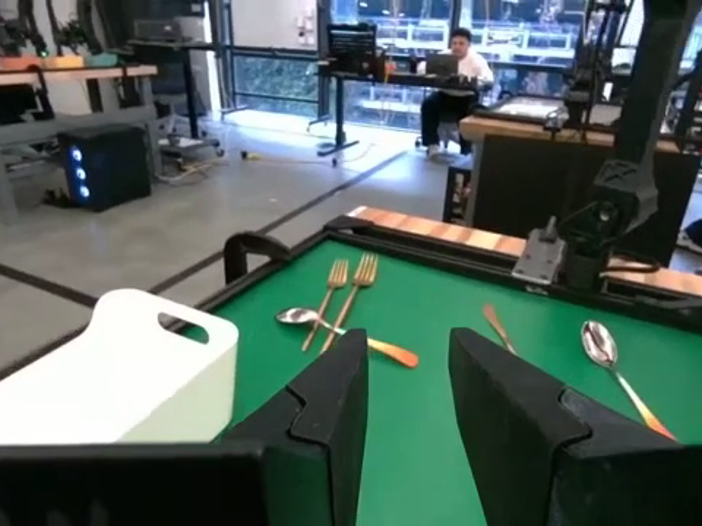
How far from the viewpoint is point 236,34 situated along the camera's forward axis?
5241mm

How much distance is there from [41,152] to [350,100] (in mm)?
2974

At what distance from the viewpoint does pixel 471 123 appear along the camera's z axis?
6.099 ft

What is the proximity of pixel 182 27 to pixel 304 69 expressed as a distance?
1366mm

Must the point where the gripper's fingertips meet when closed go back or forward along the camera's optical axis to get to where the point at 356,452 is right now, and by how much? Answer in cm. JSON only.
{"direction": "back", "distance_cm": 2.6}

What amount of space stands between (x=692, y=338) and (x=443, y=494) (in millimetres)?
387

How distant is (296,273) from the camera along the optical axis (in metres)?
0.64

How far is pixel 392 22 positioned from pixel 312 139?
141.5cm

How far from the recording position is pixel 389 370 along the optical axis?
46.3 cm

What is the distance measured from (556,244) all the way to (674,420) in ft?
1.11

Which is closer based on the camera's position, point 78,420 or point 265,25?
point 78,420

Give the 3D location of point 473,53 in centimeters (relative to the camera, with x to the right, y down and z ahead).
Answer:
(112.0, -191.8, 429.6)

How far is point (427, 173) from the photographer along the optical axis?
165.96 inches

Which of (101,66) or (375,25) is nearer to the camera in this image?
(101,66)

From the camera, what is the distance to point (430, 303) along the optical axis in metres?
0.58

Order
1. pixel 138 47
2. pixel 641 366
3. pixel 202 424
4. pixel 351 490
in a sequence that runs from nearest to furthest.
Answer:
1. pixel 351 490
2. pixel 202 424
3. pixel 641 366
4. pixel 138 47

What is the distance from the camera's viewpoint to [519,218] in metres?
1.84

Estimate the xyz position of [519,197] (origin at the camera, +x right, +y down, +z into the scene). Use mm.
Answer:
(655, -252, 1814)

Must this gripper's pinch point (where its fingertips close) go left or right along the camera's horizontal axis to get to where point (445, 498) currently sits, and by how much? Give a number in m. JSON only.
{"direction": "right", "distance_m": 0.054}

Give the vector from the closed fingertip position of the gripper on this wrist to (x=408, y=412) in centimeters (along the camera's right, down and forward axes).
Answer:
(3.7, 11.1, 30.3)

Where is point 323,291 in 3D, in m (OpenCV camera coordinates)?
(-0.033, 0.036, 0.598)

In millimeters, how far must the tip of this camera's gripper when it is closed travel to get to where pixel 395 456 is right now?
292

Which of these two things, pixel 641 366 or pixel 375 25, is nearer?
pixel 641 366

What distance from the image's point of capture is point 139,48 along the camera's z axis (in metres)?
3.85

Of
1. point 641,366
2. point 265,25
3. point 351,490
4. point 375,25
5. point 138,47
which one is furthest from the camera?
point 265,25

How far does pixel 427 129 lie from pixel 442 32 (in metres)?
0.92

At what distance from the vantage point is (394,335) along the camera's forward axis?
518mm
